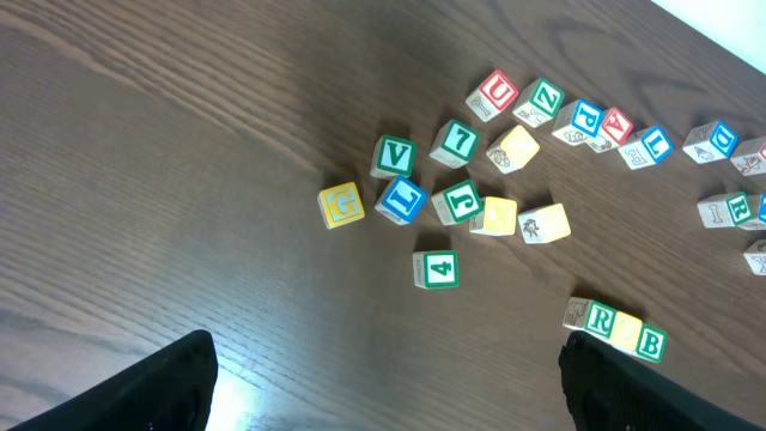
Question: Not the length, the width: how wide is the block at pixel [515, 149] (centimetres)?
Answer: Approx. 4.0 centimetres

